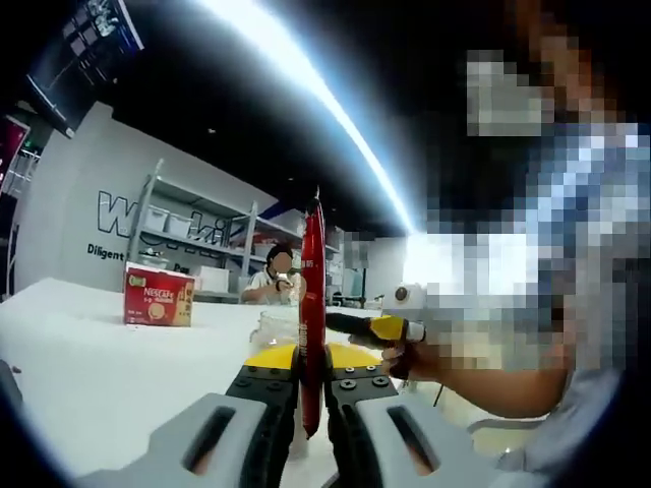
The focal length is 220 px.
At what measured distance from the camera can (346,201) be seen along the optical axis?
4.347 meters

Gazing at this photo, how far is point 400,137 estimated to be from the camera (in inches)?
92.64

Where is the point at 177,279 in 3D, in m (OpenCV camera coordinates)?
(-0.448, 0.104, 0.577)

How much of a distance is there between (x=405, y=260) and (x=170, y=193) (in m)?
4.805

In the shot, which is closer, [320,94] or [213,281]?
[320,94]

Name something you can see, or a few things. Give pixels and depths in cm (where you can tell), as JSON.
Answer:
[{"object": "clear glass cup", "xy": [273, 327]}, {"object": "shelves", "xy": [192, 238]}, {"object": "slim red coffee pouch", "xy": [312, 305], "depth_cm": 10.3}, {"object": "red Nescafe box", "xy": [157, 296], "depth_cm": 50.9}, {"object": "white table", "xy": [92, 366]}]

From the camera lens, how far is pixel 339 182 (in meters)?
3.621

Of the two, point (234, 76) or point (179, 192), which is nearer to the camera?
point (234, 76)

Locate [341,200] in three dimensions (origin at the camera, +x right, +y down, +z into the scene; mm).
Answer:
(479, -931, 4316)

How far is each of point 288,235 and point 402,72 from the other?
3.024m

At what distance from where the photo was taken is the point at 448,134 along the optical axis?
80.98 inches

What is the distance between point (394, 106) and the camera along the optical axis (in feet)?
6.165

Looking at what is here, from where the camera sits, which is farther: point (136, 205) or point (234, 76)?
point (136, 205)

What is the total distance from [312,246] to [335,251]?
4832mm

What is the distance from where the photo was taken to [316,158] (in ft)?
9.726

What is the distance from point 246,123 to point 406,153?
2151 millimetres

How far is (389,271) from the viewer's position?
4890 mm

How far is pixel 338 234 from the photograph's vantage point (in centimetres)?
516.4
